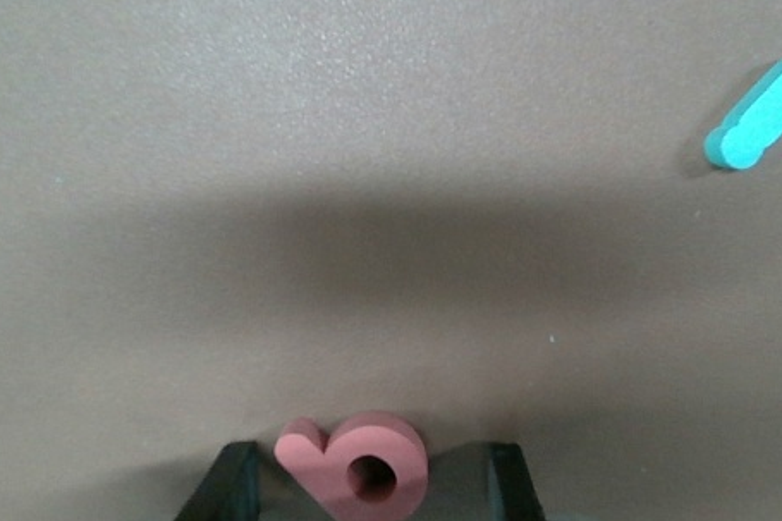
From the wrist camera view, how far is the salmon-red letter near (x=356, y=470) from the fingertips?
15 millimetres.
